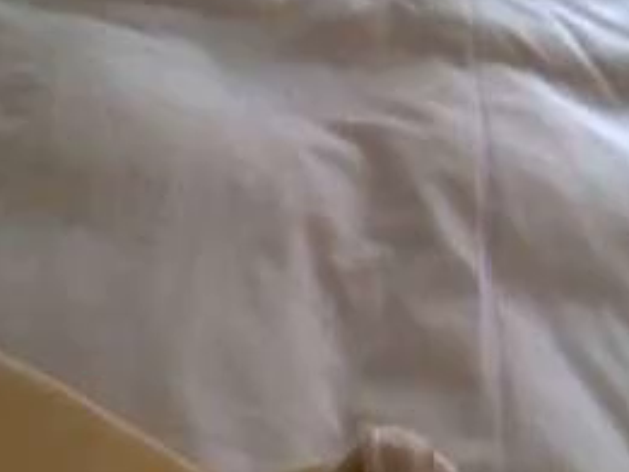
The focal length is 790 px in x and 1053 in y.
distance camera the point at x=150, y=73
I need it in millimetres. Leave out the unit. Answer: 657
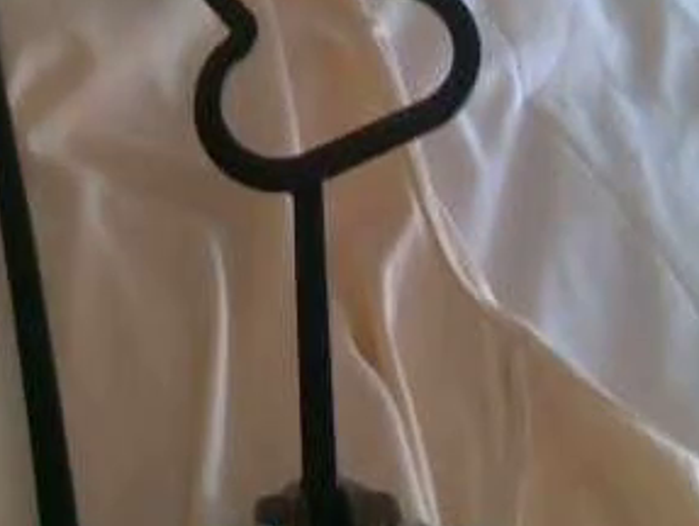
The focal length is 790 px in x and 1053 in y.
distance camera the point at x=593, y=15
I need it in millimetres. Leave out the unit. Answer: 513
